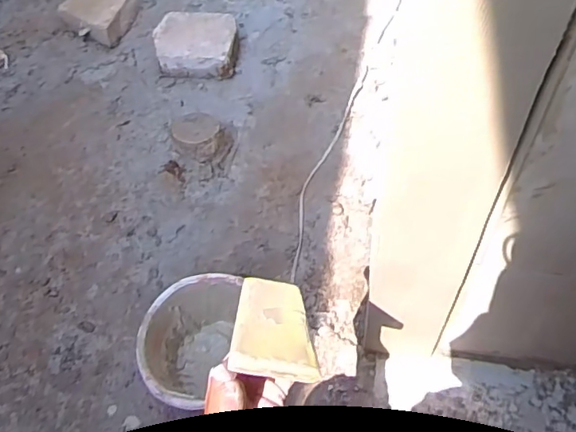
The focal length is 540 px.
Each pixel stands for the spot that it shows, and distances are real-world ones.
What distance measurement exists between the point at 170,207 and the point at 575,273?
33.69 inches

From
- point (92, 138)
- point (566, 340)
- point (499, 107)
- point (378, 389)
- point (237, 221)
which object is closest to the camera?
point (499, 107)

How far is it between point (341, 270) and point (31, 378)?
646mm

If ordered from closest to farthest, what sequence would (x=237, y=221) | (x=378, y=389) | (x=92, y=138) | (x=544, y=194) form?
(x=544, y=194)
(x=378, y=389)
(x=237, y=221)
(x=92, y=138)

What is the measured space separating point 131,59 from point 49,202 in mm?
507

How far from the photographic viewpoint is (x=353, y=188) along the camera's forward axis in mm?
1194

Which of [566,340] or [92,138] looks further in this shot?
[92,138]

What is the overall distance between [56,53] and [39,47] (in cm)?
7.4

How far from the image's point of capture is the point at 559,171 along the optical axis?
553 mm

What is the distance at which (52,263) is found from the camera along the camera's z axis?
118.2 cm

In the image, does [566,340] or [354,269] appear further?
[354,269]

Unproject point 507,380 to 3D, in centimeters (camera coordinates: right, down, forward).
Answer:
(35.8, 26.8, 90.7)

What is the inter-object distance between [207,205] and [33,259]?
40.9 cm

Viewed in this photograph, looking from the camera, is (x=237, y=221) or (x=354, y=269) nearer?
(x=354, y=269)

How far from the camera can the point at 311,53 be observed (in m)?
1.503

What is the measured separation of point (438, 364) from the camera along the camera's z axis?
930mm

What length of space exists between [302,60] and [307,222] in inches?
21.18

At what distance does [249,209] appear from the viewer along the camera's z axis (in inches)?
48.42

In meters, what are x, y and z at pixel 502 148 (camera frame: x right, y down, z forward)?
(0.194, -0.061, 0.504)

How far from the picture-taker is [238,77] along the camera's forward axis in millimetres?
1487

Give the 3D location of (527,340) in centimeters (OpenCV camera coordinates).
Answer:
(36.5, 19.1, 85.3)

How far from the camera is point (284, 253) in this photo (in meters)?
1.169

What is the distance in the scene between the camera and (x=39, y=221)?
1.284m
